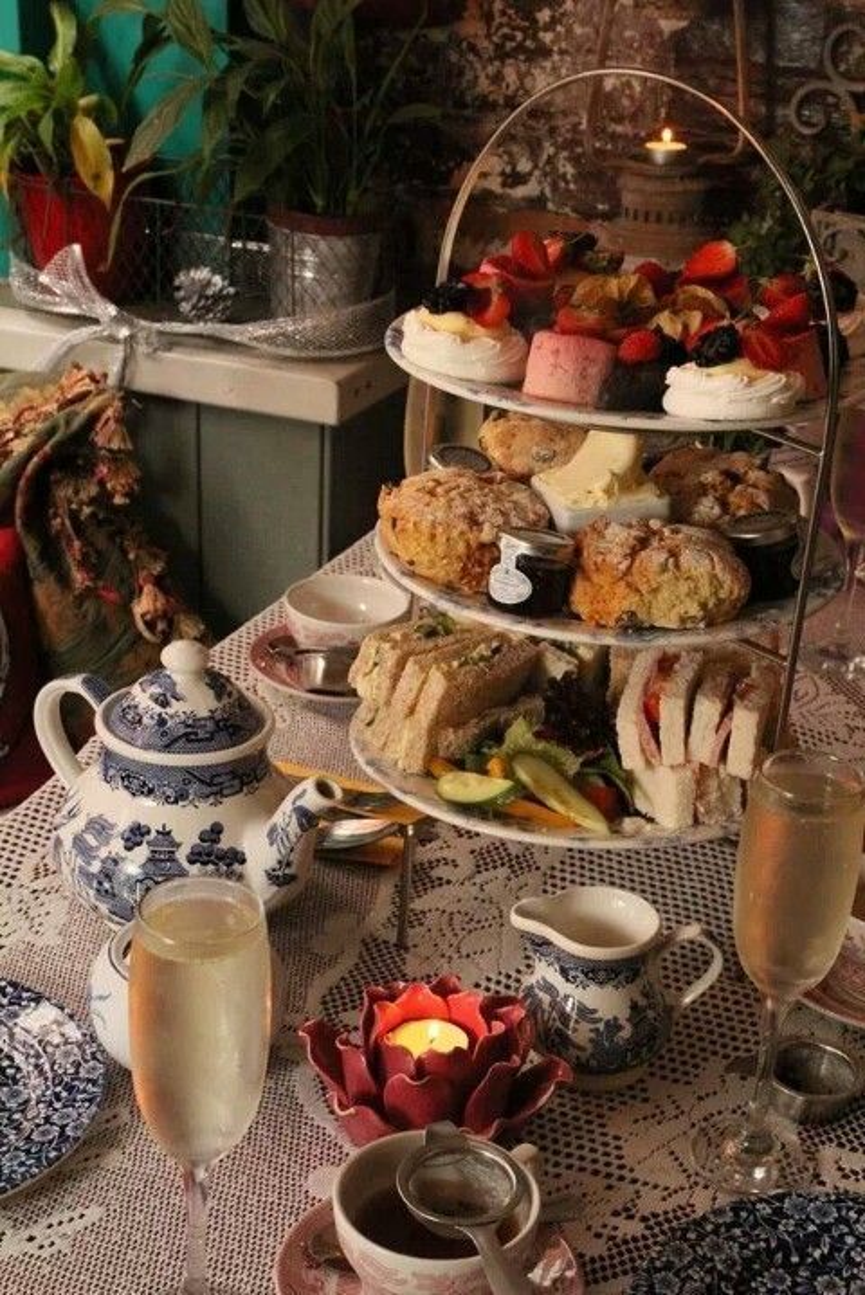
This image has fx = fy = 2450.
Work out which of the silver ribbon bow and the red ceramic flower candle holder is closer to the camera. -> Pretty sure it's the red ceramic flower candle holder.
What would the red ceramic flower candle holder measure tip to tip? Roughly is fine. -> Around 0.11 metres long.
Tell me the actual length of the middle tier plate at (620, 636). Roughly is fine. -> 0.22 metres end to end.
